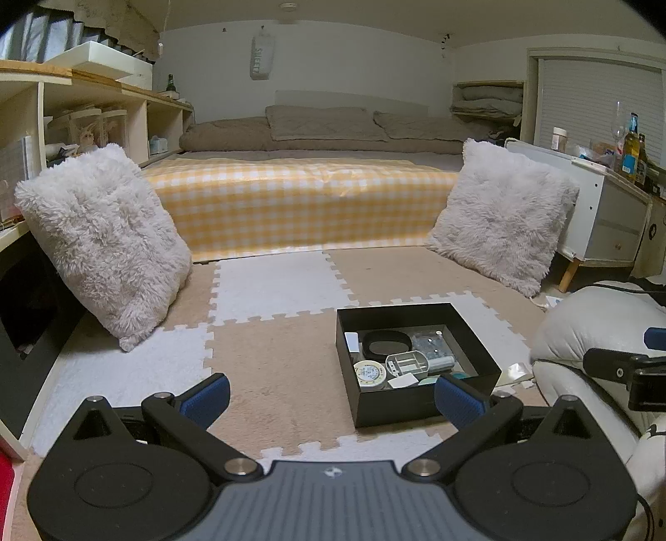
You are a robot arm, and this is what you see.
Where in the image do you see the black open box, and how far from the camera (in cm)? Answer none if you can't see it.
(416, 406), 36.3 centimetres
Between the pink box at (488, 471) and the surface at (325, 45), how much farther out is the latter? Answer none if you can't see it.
none
